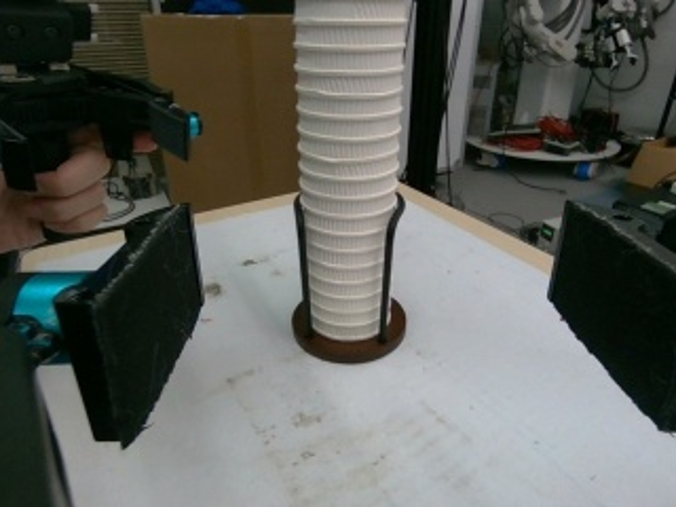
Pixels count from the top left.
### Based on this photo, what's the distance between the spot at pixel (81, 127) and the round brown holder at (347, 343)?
25.4 centimeters.

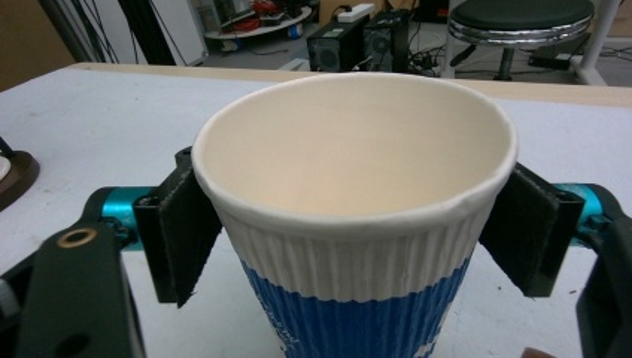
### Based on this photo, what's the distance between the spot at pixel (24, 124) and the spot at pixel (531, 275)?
49.4 centimeters.

